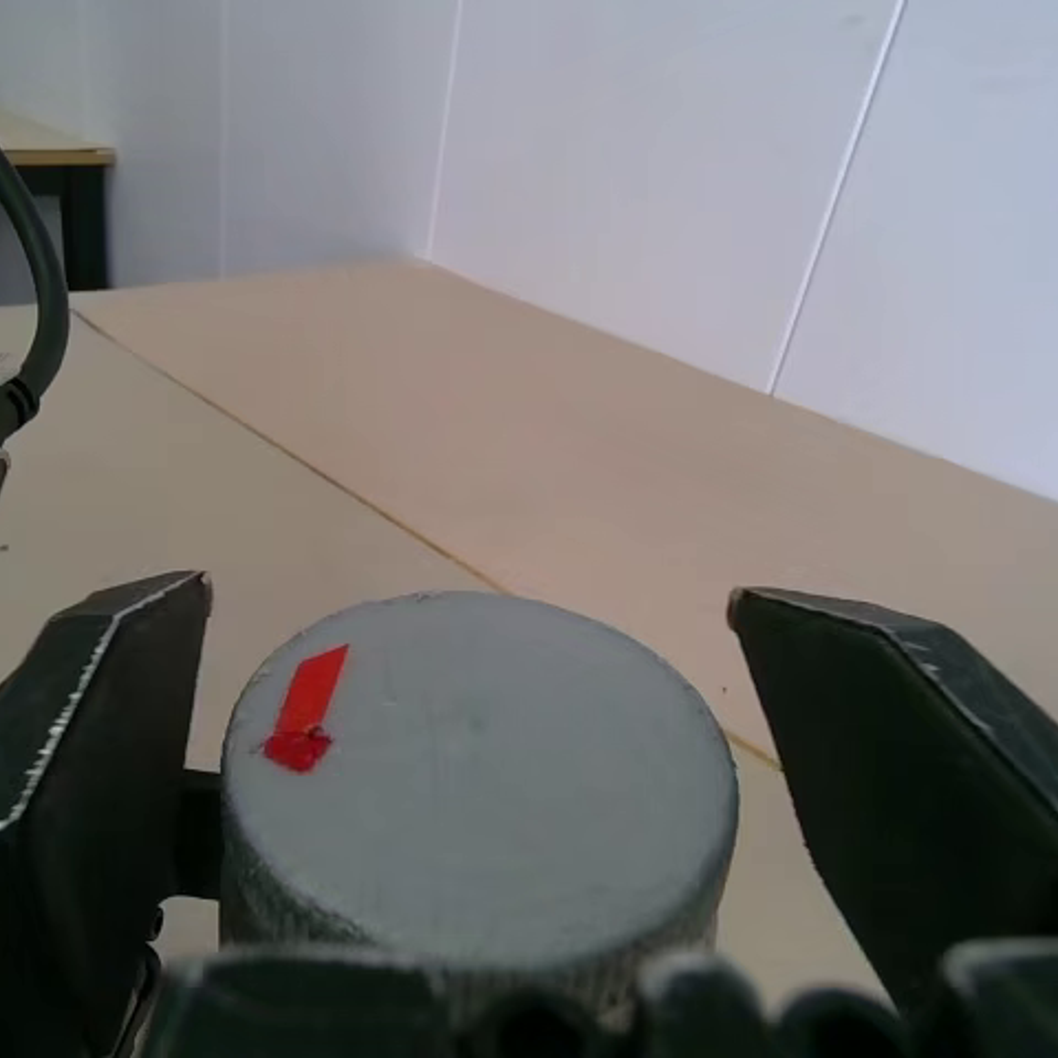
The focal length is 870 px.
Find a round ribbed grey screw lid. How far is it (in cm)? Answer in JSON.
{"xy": [474, 783], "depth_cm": 7.2}
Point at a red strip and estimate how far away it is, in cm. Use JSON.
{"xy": [298, 743], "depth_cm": 7.6}
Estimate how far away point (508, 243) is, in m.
0.820
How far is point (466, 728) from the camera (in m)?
0.077
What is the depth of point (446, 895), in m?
0.064
